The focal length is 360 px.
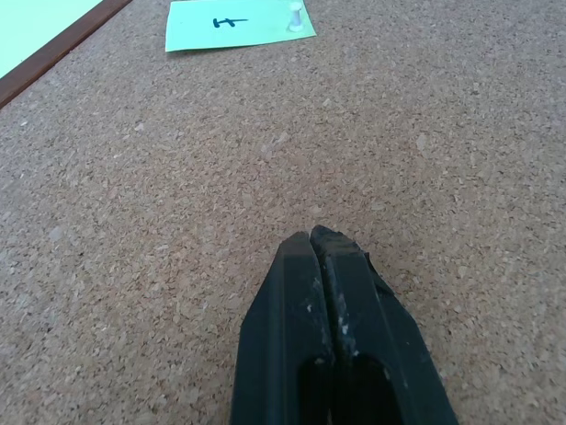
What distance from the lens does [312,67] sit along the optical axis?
0.162 meters

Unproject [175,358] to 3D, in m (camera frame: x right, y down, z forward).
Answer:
(-0.028, 0.038, 0.094)

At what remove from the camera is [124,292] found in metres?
0.106

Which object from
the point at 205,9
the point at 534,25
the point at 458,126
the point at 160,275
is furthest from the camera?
the point at 205,9

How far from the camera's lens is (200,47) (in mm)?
182

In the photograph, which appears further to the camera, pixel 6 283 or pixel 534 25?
pixel 534 25

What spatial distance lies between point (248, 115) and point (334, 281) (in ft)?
0.319

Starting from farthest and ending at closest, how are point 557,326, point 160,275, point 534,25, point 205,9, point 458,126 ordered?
point 205,9 > point 534,25 > point 458,126 > point 160,275 > point 557,326

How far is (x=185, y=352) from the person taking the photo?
0.308 feet

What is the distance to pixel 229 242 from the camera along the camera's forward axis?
11.2cm

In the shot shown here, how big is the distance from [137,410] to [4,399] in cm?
3.7

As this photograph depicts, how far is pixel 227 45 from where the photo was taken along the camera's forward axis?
182mm

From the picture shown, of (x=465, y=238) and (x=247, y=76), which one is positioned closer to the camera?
(x=465, y=238)

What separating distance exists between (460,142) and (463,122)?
0.035 feet

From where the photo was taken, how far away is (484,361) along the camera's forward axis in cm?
8.6

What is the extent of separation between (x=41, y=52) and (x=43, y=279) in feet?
0.496

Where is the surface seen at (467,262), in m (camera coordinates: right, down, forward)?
(0.051, 0.014, 0.100)

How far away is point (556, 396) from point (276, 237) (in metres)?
0.078

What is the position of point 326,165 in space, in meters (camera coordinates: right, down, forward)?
(0.015, -0.017, 0.127)

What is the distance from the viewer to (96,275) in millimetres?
111

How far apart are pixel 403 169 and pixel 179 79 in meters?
0.112

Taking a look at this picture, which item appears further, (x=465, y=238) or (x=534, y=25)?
(x=534, y=25)

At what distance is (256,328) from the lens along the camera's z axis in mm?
69
